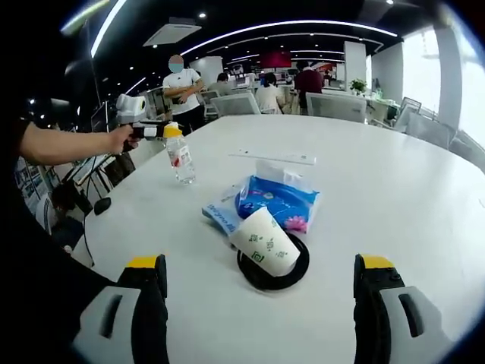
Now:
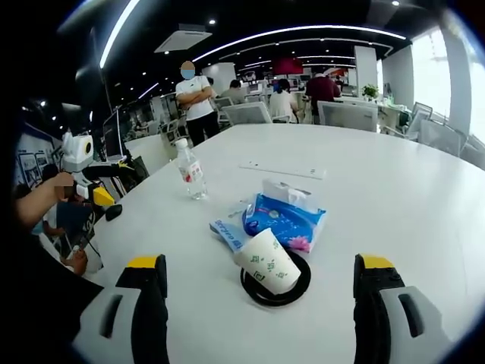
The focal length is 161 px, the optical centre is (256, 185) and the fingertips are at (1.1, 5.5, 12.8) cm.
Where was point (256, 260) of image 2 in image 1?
[255, 239]
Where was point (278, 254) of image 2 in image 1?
[277, 233]
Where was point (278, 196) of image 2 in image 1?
[273, 177]
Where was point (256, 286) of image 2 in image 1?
[253, 269]
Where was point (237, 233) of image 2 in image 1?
[231, 217]
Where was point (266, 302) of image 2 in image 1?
[264, 286]
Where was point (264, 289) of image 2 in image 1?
[263, 272]
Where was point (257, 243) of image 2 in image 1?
[255, 221]
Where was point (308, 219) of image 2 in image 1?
[304, 198]
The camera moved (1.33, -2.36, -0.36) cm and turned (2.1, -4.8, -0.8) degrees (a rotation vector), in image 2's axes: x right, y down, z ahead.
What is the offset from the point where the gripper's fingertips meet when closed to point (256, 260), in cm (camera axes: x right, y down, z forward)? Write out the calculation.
Match in image 1: (255, 239)
Lens distortion: too large to triangulate
Estimated depth: about 19.7 cm
Right of the camera: about 0.1 cm
Down from the camera: about 10.0 cm
From the fingertips = (right, down, depth) - fingertips = (0.1, 10.0, 19.7) - (1.1, 5.5, 12.8) = (-1.0, 4.5, 6.9) cm
If I closed now, would that point be between the fingertips? no
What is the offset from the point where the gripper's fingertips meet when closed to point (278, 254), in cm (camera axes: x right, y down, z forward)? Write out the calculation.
Match in image 1: (277, 233)
Lens distortion: too large to triangulate
Estimated depth: about 20.4 cm
Right of the camera: about 3.1 cm
Down from the camera: about 9.4 cm
From the fingertips = (right, down, depth) - fingertips = (3.1, 9.4, 20.4) - (1.1, 5.5, 12.8) = (2.0, 3.9, 7.6) cm
If I closed now, would that point be between the fingertips? no
